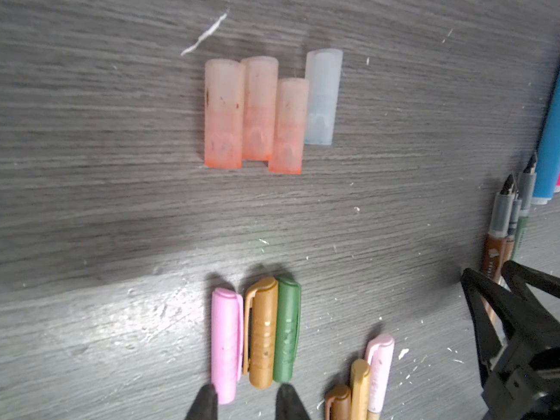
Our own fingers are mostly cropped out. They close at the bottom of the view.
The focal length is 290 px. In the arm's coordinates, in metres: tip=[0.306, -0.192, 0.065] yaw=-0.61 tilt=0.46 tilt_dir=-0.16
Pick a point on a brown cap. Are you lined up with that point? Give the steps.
Brown cap: pixel (261, 334)
Where the gripper would land: (195, 320)
Error right in the image: about 0.031 m
Error up in the image: about -0.010 m
Image right, in the arm's axes = (cos(yaw), sin(yaw)) = (cos(-0.61), sin(-0.61)) = (0.820, -0.573)
Image up, in the arm's axes = (-sin(yaw), cos(yaw)) = (0.573, 0.820)
Move = error right * image right + error up * image up = 0.031 * (0.820, -0.573) + (-0.010) * (0.573, 0.820) = (0.020, -0.026) m
Goal = tip + move = (0.306, -0.192) + (0.020, -0.026) = (0.326, -0.218) m
Distance to move = sqrt(0.020^2 + (-0.026)^2) = 0.033 m
Lined up (within 0.02 m)? 0.033 >= 0.02, so no
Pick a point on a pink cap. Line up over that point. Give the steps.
Pink cap: pixel (227, 345)
Where the gripper would land: (195, 320)
Error right in the image: about 0.013 m
Error up in the image: about -0.009 m
Image right, in the arm's axes = (cos(yaw), sin(yaw)) = (cos(-0.61), sin(-0.61)) = (0.820, -0.573)
Image up, in the arm's axes = (-sin(yaw), cos(yaw)) = (0.573, 0.820)
Move = error right * image right + error up * image up = 0.013 * (0.820, -0.573) + (-0.009) * (0.573, 0.820) = (0.006, -0.015) m
Goal = tip + move = (0.306, -0.192) + (0.006, -0.015) = (0.312, -0.207) m
Distance to move = sqrt(0.006^2 + (-0.015)^2) = 0.016 m
Lined up already (within 0.02 m)? 0.016 < 0.02, so yes
